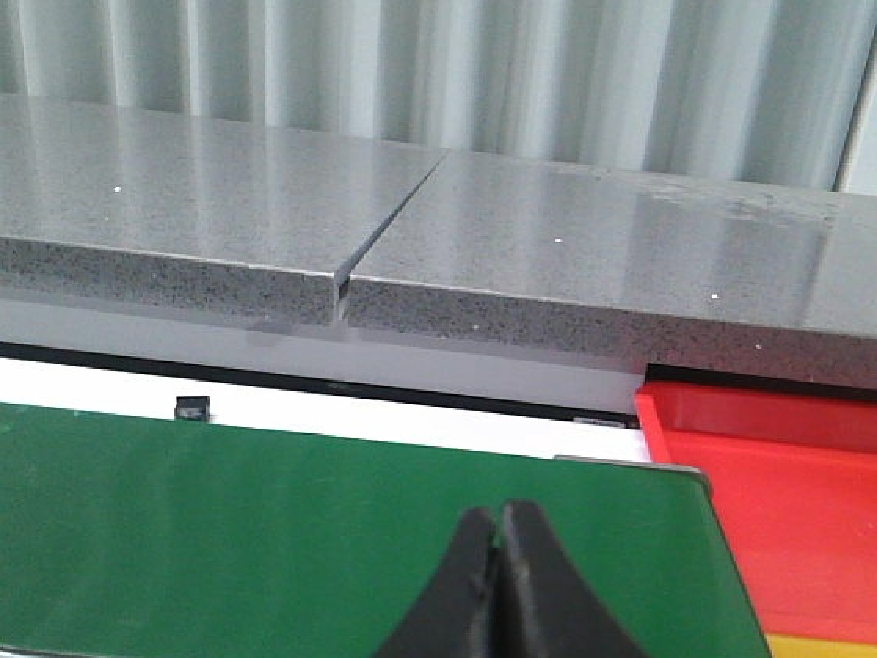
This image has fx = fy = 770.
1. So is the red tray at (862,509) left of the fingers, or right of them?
Right
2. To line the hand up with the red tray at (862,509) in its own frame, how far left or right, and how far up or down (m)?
0.226 m to the right, then 0.194 m down
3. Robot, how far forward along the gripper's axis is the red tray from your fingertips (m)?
About 0.331 m
